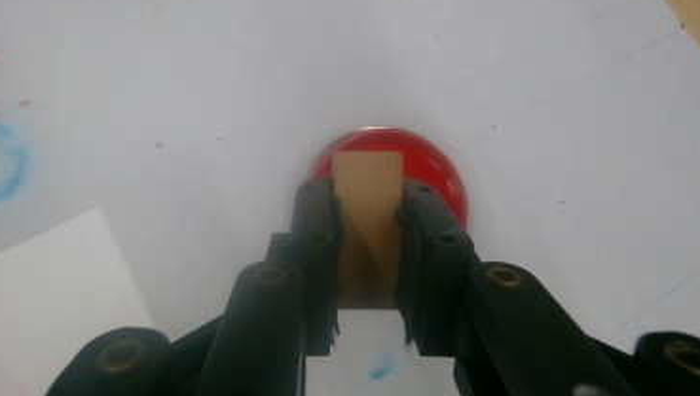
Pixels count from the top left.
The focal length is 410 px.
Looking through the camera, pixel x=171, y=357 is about 6.1cm away.
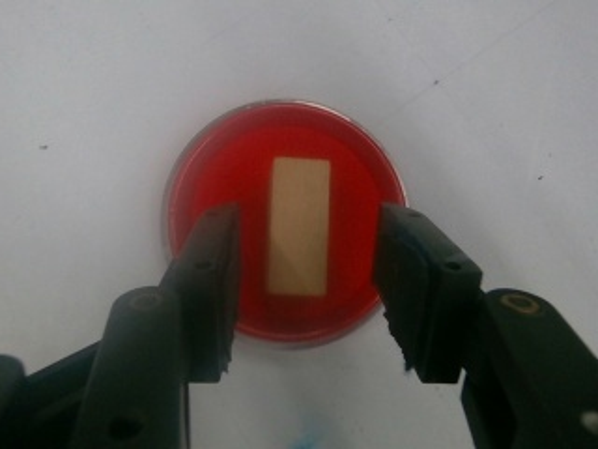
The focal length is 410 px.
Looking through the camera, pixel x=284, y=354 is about 13.7cm away.
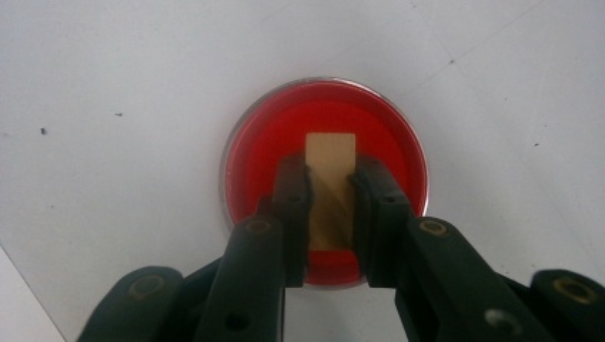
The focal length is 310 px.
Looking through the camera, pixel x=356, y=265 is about 11.6cm away.
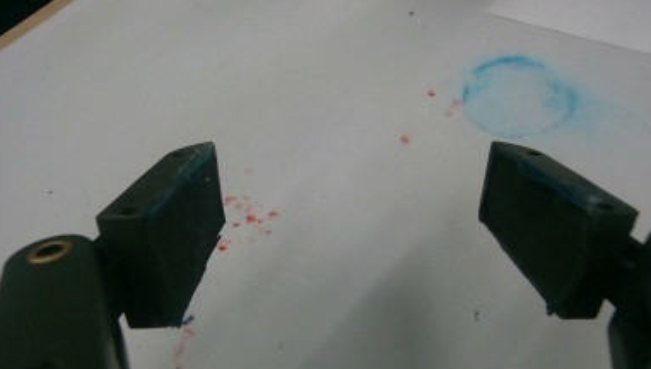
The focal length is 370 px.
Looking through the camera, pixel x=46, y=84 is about 28.2cm away.
